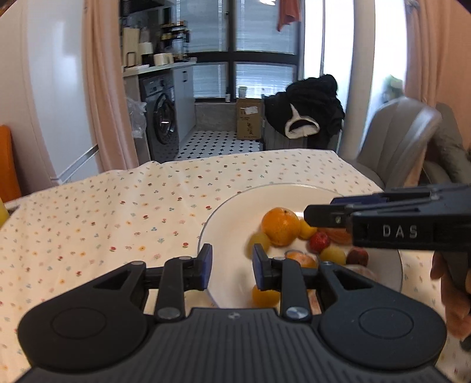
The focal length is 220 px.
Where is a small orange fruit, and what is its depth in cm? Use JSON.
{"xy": [280, 224], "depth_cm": 22.2}
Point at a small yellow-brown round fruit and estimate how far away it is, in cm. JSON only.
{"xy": [306, 234], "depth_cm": 22.8}
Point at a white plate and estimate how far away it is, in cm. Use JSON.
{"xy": [229, 228], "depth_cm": 22.9}
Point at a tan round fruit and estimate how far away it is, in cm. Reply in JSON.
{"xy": [332, 253], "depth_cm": 19.9}
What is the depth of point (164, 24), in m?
1.96
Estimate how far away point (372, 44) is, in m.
0.75
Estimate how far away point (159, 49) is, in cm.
207.0
